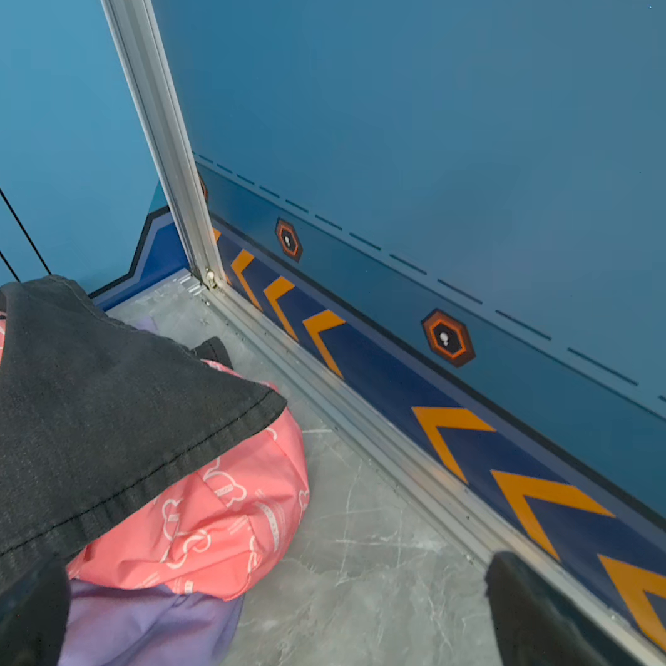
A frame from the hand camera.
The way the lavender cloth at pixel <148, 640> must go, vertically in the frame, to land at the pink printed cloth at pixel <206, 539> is up.
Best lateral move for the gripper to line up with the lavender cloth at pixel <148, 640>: left.
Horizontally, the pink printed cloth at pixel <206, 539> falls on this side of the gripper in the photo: left
